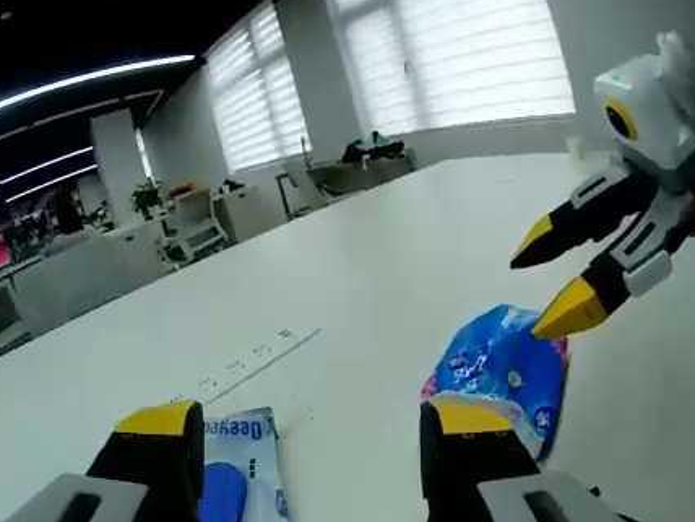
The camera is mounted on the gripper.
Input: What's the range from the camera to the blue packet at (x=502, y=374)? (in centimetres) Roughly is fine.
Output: I'd estimate 22 cm.
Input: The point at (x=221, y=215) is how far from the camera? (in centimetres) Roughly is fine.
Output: The camera is 332 cm from the point at (x=221, y=215).
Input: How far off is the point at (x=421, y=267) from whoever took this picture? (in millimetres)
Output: Its depth is about 567 mm.
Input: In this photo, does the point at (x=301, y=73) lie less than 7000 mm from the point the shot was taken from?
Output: yes
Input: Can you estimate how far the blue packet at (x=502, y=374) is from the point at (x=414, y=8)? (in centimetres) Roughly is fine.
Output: Looks like 261 cm.
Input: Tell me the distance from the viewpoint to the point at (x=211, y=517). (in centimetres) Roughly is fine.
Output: Looks like 18 cm.
